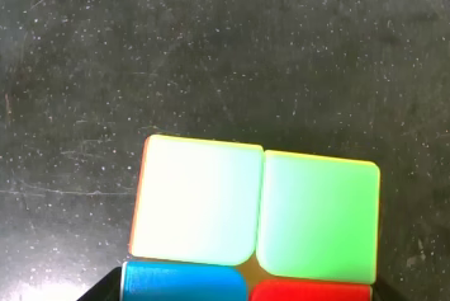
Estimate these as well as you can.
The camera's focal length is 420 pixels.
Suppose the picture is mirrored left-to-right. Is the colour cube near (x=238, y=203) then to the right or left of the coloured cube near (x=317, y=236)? Right
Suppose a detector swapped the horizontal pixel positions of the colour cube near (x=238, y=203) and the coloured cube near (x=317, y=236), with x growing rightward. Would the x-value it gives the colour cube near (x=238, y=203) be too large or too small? Too large
